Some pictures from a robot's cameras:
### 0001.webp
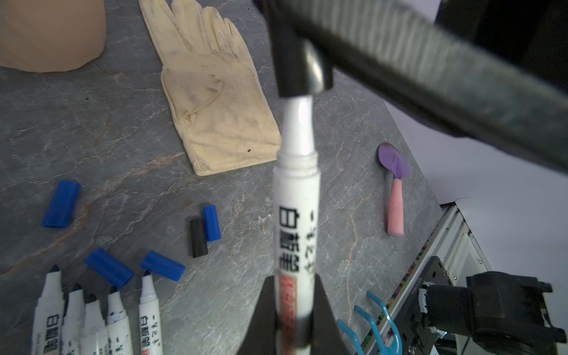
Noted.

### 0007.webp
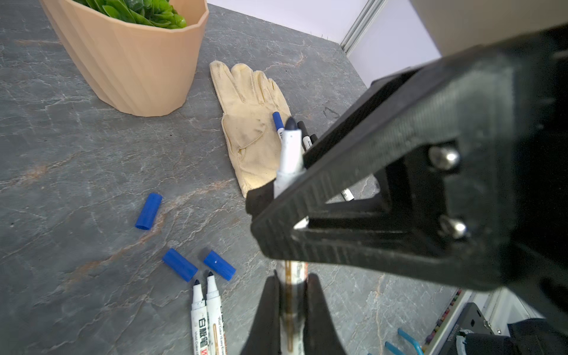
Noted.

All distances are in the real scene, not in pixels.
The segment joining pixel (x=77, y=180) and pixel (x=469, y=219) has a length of 0.295 meters.
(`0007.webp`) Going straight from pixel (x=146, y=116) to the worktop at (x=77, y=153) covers 0.081 meters.
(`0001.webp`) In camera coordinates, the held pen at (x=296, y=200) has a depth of 0.051 meters.
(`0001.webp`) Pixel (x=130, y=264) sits 0.174 meters from the camera.
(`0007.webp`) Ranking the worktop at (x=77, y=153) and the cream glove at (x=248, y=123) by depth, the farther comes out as the cream glove.
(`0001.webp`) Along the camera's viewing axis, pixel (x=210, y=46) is 0.280 meters out.
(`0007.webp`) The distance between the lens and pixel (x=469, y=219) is 0.055 meters.
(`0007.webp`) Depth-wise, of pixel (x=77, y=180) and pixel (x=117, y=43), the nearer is pixel (x=117, y=43).
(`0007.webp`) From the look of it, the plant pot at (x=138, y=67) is 0.190 meters from the camera.
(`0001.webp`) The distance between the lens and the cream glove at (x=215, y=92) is 0.261 meters.
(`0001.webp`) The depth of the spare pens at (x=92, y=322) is 0.142 meters.
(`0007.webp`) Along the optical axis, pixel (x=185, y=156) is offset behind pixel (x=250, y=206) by 0.169 meters.
